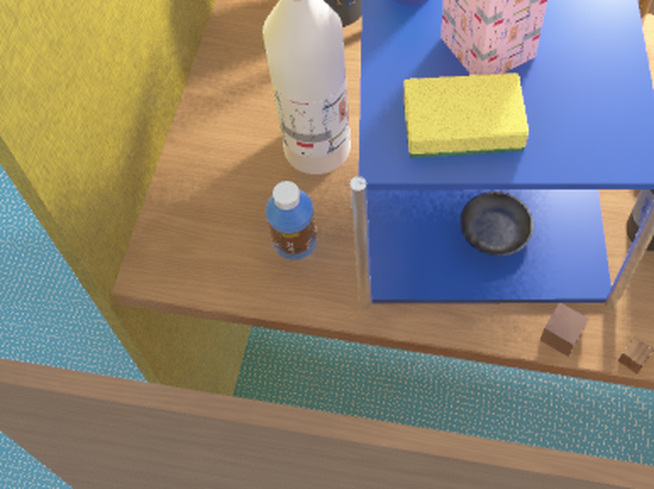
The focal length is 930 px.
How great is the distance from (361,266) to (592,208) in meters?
0.331

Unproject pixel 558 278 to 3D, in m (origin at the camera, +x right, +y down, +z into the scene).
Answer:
(0.278, 0.041, 1.101)

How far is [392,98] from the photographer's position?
0.913 m

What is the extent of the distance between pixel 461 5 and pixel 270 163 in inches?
16.66

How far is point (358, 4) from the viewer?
4.248ft

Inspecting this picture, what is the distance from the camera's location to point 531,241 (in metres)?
1.126

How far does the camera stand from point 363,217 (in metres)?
0.913

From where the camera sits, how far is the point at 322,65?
101.2cm

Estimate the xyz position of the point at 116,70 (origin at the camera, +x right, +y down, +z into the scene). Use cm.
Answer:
(-23.4, -19.4, 104.2)

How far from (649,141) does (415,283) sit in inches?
13.65

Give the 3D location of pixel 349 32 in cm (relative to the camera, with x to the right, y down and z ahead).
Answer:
(3.2, -30.3, 131.1)

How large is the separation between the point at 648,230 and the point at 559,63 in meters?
0.193

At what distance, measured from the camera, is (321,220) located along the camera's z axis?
46.10 inches

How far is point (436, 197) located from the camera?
1.163 metres

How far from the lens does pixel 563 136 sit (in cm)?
88.0

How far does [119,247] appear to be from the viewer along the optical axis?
1143 millimetres
